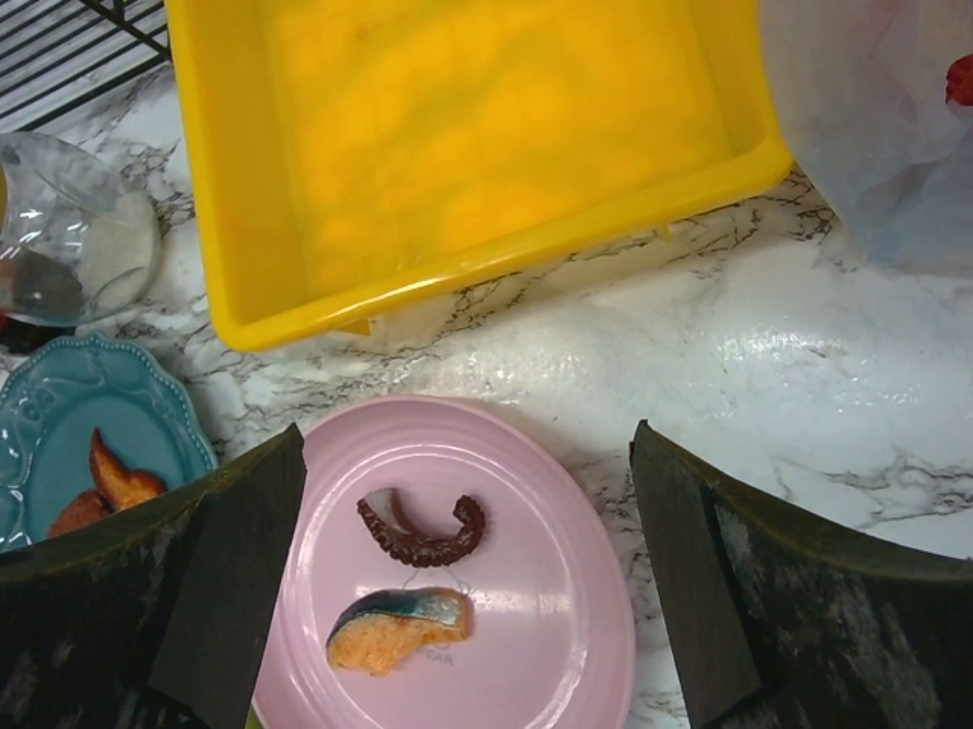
Estimate the left/right move needed to align the gripper with the pink plate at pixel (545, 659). Give it in cm. Use a full sentence.
Centering the tool tip on the pink plate calls for a sideways translation of 3.0 centimetres to the right.
How far is the yellow tray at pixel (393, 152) from the end of the gripper fingers? Give it in cm. Use a full sentence.
The Euclidean distance from the gripper fingertips to the yellow tray is 21.3 centimetres.
